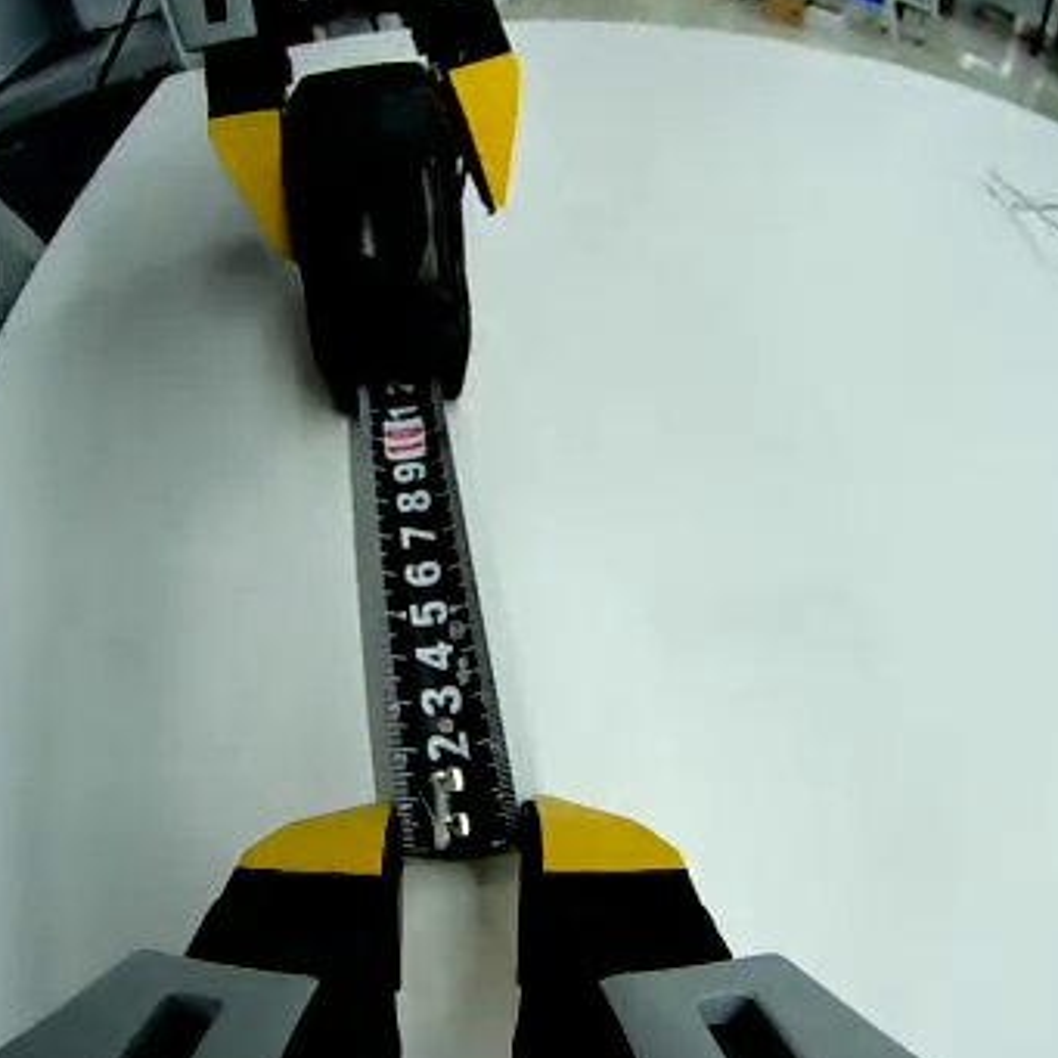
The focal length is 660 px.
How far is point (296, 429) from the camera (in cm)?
18.5
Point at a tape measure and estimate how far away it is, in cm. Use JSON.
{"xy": [451, 792], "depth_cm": 11.6}
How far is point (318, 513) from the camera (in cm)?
16.8
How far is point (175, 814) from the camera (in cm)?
12.2
